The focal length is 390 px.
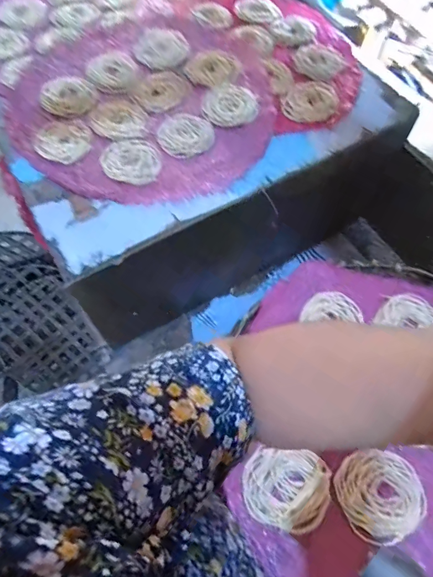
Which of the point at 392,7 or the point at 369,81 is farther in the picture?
the point at 392,7

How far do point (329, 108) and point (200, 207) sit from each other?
244mm

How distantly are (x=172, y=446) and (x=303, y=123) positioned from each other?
1.534 ft

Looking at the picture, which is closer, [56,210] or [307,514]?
[307,514]

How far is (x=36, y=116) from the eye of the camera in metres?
0.515

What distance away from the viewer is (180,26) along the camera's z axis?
0.611 m

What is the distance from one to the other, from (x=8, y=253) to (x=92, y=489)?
1.261m

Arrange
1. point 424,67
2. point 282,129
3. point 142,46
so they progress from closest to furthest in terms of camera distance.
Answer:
point 282,129 → point 142,46 → point 424,67

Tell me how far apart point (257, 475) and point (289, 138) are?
0.404 m

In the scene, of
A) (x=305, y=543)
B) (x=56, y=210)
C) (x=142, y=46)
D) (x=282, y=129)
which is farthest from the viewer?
(x=142, y=46)

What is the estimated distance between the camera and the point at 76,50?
585 mm

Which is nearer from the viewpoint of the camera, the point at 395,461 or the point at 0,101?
the point at 395,461

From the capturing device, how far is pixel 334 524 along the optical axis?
346mm

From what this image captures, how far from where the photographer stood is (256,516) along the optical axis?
1.132 ft

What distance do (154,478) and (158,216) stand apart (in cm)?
32.2

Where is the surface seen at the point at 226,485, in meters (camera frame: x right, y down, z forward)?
(0.009, 0.179, 0.356)

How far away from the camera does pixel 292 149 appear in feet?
1.665

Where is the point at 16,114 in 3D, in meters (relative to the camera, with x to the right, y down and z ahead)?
(-0.268, -0.233, 0.524)

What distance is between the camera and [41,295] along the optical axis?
4.304 ft

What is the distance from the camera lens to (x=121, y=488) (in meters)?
0.179

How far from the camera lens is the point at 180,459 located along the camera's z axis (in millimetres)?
200

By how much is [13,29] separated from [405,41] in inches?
29.12

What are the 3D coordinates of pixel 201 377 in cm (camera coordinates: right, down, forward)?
(-0.9, 5.4, 23.8)
